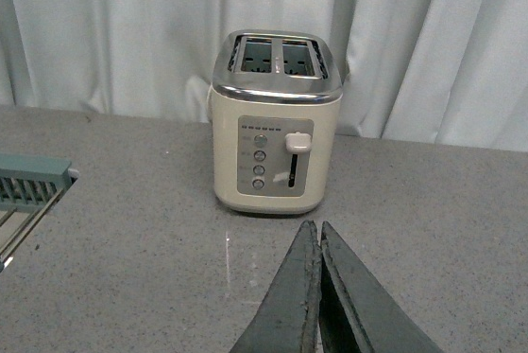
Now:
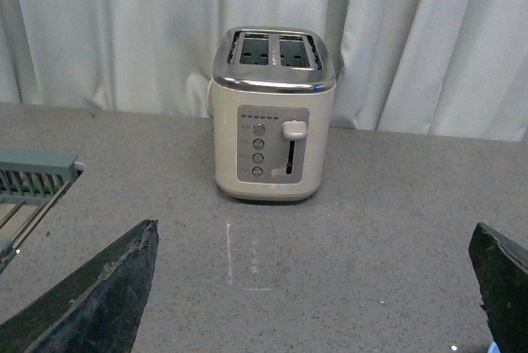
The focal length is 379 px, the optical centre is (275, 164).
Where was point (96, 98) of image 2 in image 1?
[93, 101]
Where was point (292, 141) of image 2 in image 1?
[295, 154]
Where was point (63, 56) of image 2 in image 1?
[59, 57]
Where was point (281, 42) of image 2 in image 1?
[284, 47]
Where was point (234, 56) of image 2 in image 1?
[235, 62]
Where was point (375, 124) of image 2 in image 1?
[380, 132]
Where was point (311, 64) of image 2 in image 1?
[315, 72]
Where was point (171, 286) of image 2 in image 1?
[165, 306]
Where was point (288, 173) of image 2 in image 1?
[290, 186]
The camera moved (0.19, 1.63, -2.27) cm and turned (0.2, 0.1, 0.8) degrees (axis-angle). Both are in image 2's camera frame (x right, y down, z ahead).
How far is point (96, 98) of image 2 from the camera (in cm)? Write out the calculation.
Same point in image 1: (93, 101)
Lens distortion: small
Without the rotation = (93, 101) rotated by (-0.2, -0.1, -0.8) degrees = (91, 105)
Disparity in y = 105 - 98 = 7 px, too small to triangulate
Depth: about 73.8 cm
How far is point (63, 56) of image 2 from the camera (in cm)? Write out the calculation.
Same point in image 1: (59, 57)
Lens distortion: small
Without the rotation = (59, 57) rotated by (-0.2, -0.1, -0.8) degrees = (57, 61)
Disparity in x = 57 - 63 = -6 px, too small to triangulate
Depth: about 68.6 cm
